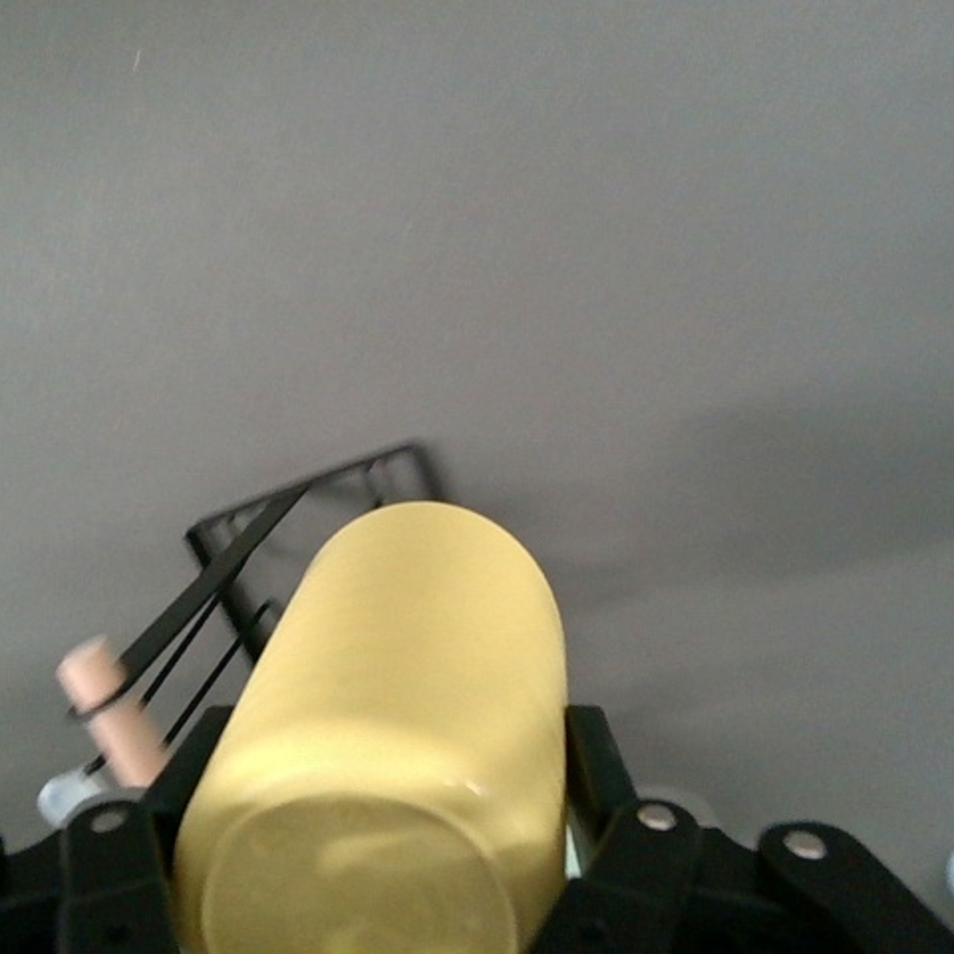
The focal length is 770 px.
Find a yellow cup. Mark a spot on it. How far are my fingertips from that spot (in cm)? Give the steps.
Where the fingertips would meet: at (387, 760), depth ≈ 16.4 cm
Yellow cup: at (374, 813), depth ≈ 10.4 cm
Forward = object depth - fingertip depth = 10.4 - 16.4 = -6.0 cm
Right of the fingertips ≈ 0.2 cm
Down from the fingertips ≈ -1.4 cm
Distance = √(forward² + right² + down²) = √((-6.0)² + 0.2² + (-1.4)²) = 6.2 cm
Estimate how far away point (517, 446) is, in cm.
35.7
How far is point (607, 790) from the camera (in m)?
0.12
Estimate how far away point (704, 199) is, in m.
0.31
